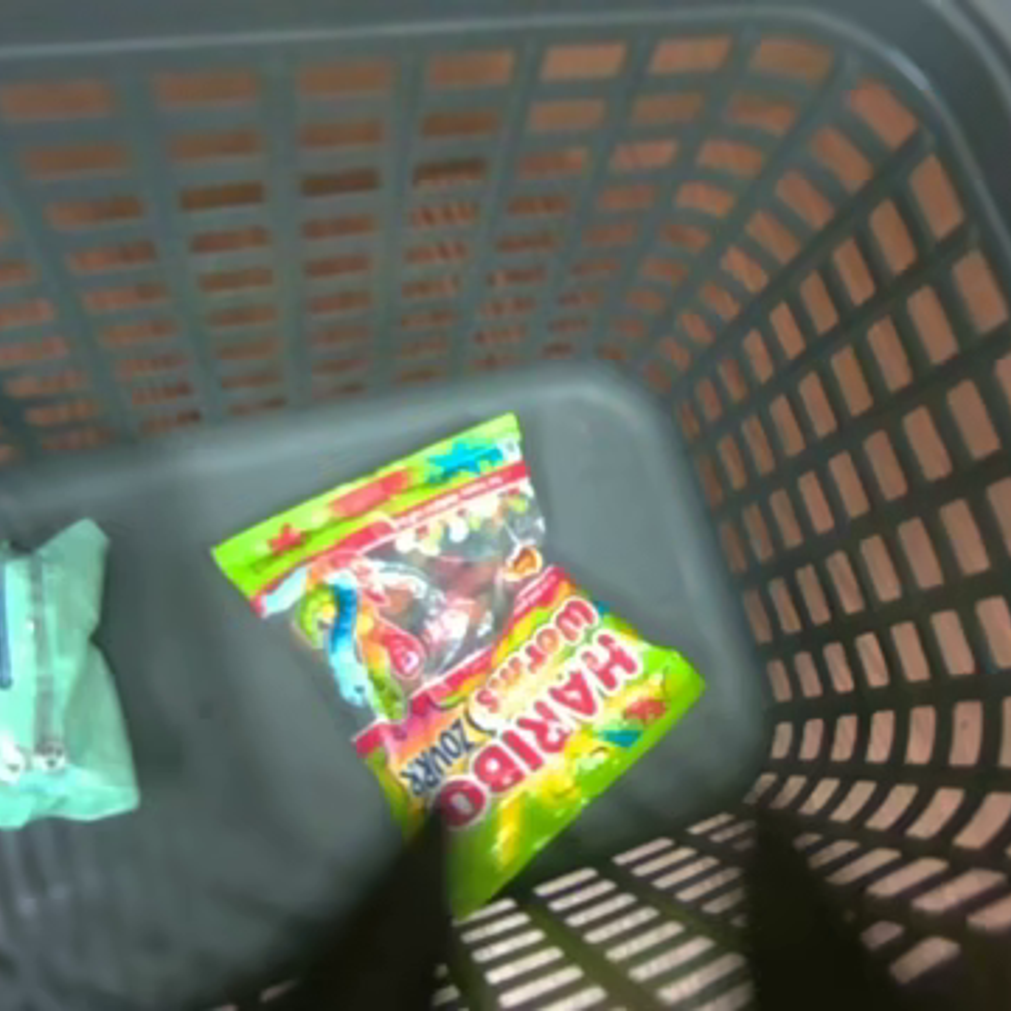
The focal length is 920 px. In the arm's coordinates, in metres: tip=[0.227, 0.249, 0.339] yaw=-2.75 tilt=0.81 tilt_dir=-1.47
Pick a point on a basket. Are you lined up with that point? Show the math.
Basket: pixel (136, 256)
Spot straight below the gripper: (365, 804)
Offset right in the picture ≈ -0.094 m
Offset up in the picture ≈ 0.166 m
Picture right, in the arm's axes = (cos(yaw), sin(yaw)) = (cos(-2.75), sin(-2.75)) = (-0.924, -0.382)
Picture up, in the arm's axes = (-sin(yaw), cos(yaw)) = (0.382, -0.924)
Move = offset right · picture right + offset up · picture up = -0.094 · (-0.924, -0.382) + 0.166 · (0.382, -0.924) = (0.150, -0.117) m
New position = tip + move = (0.227, 0.249) + (0.150, -0.117) = (0.377, 0.132) m
Length of the move = √(0.150² + (-0.117)²) = 0.190 m
Lined up (within 0.02 m)? 0.190 ≥ 0.02, so no
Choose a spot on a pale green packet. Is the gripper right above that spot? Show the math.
Pale green packet: pixel (15, 725)
Spot straight below the gripper: (365, 804)
Offset right in the picture ≈ -0.129 m
Offset up in the picture ≈ 0.025 m
Picture right, in the arm's axes = (cos(yaw), sin(yaw)) = (cos(-2.75), sin(-2.75)) = (-0.924, -0.382)
Picture up, in the arm's axes = (-sin(yaw), cos(yaw)) = (0.382, -0.924)
Move = offset right · picture right + offset up · picture up = -0.129 · (-0.924, -0.382) + 0.025 · (0.382, -0.924) = (0.129, 0.026) m
New position = tip + move = (0.227, 0.249) + (0.129, 0.026) = (0.356, 0.275) m
Length of the move = √(0.129² + 0.026²) = 0.132 m
Lined up (within 0.02 m)? 0.132 ≥ 0.02, so no
